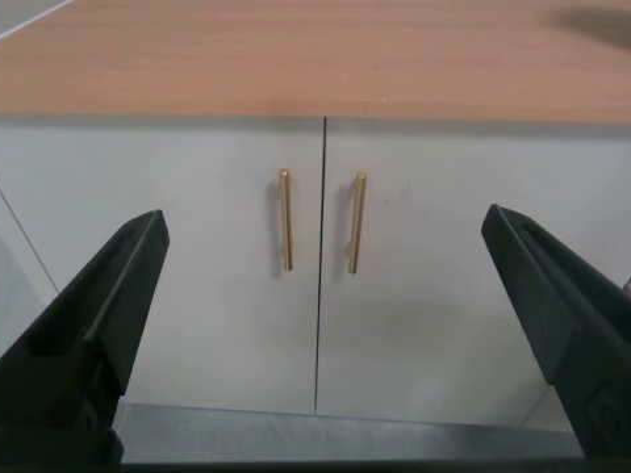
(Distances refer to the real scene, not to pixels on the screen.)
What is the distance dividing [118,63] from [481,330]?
1.962ft

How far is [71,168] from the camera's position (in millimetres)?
443

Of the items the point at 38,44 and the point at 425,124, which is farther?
the point at 38,44

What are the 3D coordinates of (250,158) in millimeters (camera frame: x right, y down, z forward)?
(-68, -80, 437)

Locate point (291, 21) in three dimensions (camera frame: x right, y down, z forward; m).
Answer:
(-0.035, -0.301, 0.600)

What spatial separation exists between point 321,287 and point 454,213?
19.7cm

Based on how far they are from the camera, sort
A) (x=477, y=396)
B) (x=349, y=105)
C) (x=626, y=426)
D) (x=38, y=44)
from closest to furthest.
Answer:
(x=626, y=426)
(x=349, y=105)
(x=38, y=44)
(x=477, y=396)

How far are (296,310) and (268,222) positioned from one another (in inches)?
6.78

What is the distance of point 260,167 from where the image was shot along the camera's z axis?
446 millimetres

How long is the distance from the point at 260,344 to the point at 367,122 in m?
0.414

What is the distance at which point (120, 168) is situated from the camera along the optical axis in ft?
1.457

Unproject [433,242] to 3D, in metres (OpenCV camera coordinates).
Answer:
(0.140, 0.007, 0.521)

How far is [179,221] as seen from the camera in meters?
0.496

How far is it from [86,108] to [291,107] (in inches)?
7.60

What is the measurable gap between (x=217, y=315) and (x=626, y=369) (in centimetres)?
59.4

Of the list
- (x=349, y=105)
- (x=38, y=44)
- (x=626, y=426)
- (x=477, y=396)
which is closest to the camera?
(x=626, y=426)

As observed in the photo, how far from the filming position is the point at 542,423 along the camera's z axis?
866 millimetres

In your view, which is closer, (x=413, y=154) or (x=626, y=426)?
(x=626, y=426)

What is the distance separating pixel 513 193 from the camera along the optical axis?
1.545 ft

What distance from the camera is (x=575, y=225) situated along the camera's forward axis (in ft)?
1.649

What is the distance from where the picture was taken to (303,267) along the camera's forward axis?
552 millimetres

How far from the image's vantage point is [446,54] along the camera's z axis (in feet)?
1.628

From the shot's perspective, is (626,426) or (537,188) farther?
(537,188)
